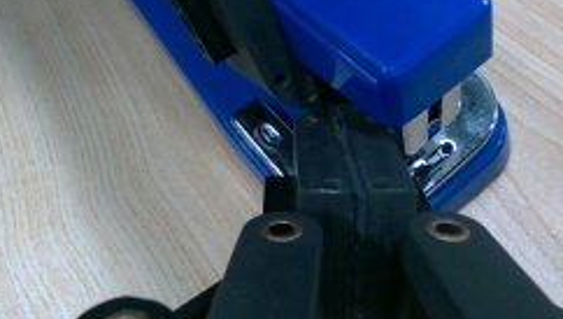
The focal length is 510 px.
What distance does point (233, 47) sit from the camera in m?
0.10

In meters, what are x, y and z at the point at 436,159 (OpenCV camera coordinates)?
(0.035, 0.000, 0.114)

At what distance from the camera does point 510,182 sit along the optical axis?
4.82 inches

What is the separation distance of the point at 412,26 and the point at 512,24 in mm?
81

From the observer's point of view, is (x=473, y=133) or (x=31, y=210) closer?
(x=473, y=133)

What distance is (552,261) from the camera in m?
0.11

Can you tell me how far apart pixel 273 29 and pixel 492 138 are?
59 mm

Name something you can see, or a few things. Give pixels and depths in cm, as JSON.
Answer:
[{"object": "stapler", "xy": [359, 1], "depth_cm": 8.0}]

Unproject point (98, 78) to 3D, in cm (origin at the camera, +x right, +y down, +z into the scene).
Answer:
(-5.9, -2.7, 16.3)

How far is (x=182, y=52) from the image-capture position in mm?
150

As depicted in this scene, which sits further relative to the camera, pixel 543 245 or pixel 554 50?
pixel 554 50

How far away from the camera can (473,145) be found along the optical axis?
115 millimetres

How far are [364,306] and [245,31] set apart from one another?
0.169ft

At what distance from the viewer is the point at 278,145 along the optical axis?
11.4 cm

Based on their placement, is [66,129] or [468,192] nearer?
[468,192]

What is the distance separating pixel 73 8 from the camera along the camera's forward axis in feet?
0.60

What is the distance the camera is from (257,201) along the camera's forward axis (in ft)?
0.43

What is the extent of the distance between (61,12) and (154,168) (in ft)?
0.27
